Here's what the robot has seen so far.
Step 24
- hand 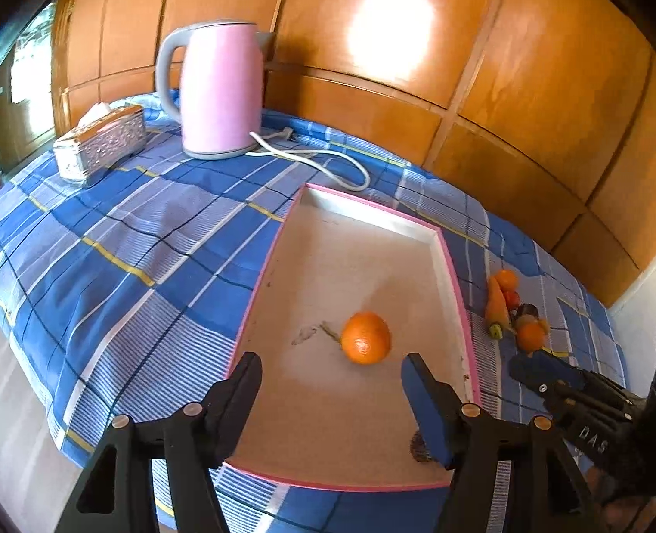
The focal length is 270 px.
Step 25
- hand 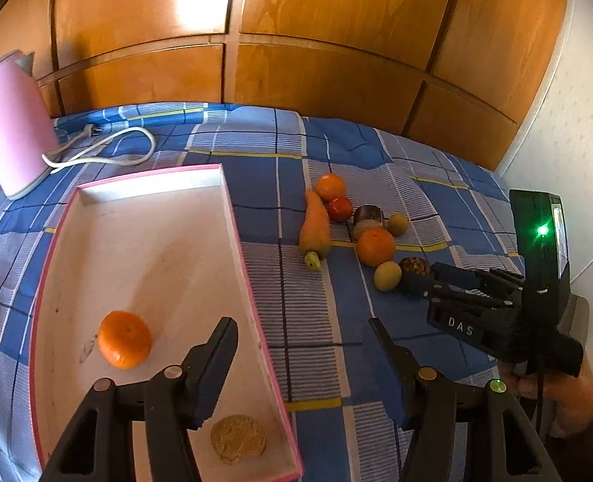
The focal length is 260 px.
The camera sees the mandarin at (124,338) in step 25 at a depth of 13.0 cm.
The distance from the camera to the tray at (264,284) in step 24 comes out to 21.1 cm.
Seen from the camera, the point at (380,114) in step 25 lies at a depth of 47.0 cm.
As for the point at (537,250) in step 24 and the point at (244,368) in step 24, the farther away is the point at (537,250) in step 24.
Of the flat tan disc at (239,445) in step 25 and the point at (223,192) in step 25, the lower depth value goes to the flat tan disc at (239,445) in step 25.
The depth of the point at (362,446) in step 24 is 15.2 cm.
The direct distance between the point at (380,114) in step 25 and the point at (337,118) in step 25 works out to 9.5 cm.
